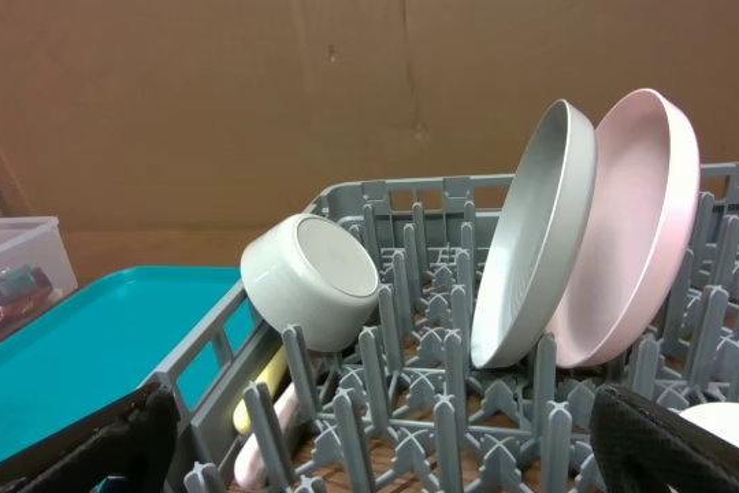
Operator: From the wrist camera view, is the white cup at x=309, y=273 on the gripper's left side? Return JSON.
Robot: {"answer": true}
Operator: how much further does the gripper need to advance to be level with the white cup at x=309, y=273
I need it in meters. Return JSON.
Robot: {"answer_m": 0.206}
